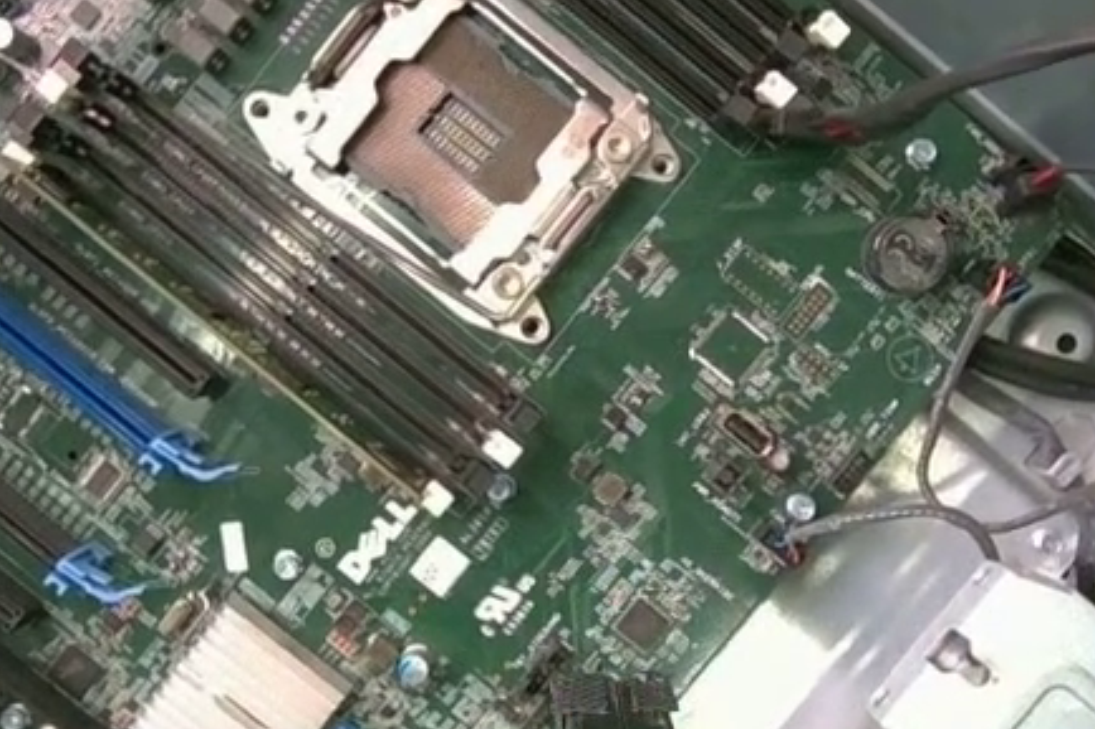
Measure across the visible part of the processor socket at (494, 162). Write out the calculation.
True span ≈ 8.5 cm
Endpoints: (332, 37), (583, 231)
Apparent span = √((583 - 332)² + (231 - 37)²) = 317 px
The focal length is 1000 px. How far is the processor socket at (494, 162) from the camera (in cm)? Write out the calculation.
Distance = focal length × true span / apparent span = 1000 × 8.5 / 317 = 26.8 cm
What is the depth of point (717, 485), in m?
0.27
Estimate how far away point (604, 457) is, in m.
0.27
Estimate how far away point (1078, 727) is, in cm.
19.2
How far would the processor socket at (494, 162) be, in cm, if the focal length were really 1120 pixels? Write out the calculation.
Distance = focal length × true span / apparent span = 1120 × 8.5 / 317 = 30.0 cm
